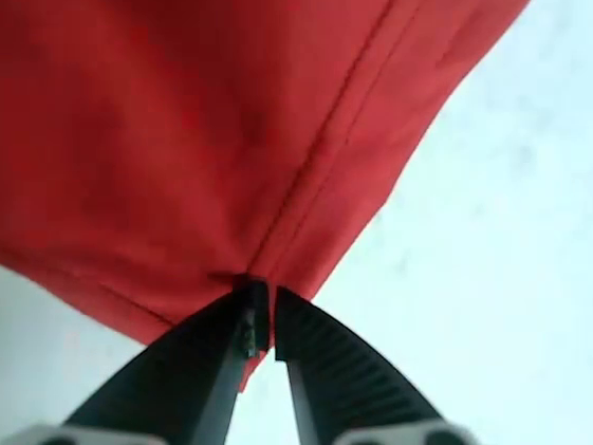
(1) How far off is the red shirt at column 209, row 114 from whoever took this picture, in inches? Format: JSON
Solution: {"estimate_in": 5.4}
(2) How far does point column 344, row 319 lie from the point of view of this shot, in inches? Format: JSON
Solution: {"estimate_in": 6.6}
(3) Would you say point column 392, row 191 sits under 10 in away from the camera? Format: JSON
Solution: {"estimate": true}
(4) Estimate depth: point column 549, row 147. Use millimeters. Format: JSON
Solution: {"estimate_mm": 150}
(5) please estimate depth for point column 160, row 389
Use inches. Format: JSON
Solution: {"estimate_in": 3.5}
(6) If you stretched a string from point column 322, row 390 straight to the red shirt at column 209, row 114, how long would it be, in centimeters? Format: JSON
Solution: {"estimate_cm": 8.5}
